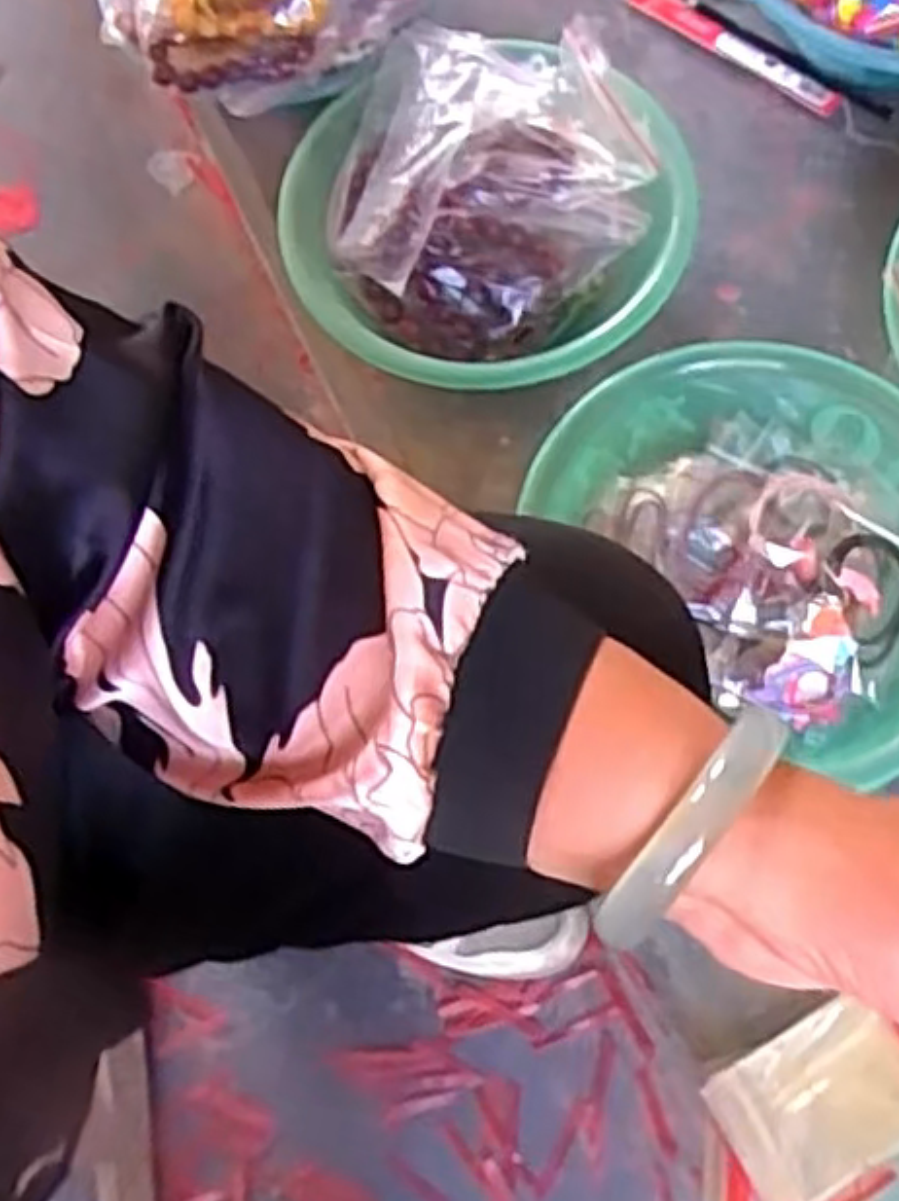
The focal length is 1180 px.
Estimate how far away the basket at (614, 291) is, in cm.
70.3
